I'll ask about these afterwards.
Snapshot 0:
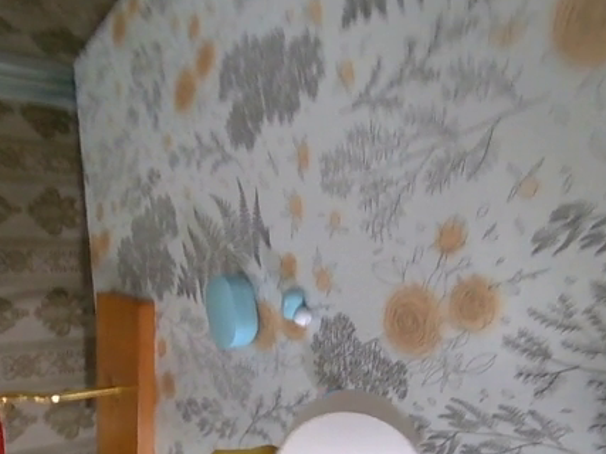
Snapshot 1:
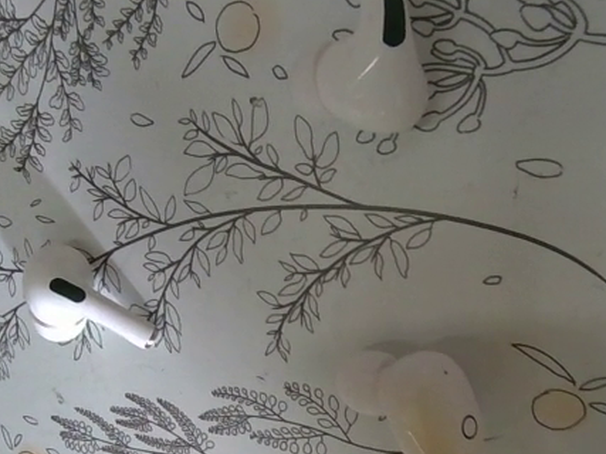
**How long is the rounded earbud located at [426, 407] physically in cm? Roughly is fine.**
3 cm.

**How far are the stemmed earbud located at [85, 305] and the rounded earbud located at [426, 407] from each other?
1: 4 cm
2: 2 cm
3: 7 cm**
3

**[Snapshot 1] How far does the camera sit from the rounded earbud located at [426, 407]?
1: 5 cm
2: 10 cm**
2

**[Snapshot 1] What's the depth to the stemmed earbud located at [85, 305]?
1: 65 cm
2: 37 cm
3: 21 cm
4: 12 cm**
4

